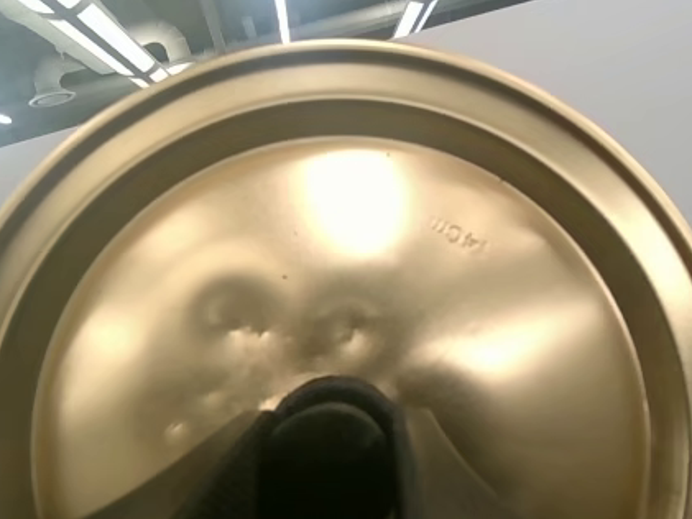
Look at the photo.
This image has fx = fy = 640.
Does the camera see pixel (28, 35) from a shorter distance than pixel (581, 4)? no
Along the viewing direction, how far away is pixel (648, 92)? Roughly 0.467 metres from the viewpoint.
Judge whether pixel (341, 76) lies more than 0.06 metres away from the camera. yes
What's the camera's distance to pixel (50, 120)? It's roughly 3.602 metres from the lens.
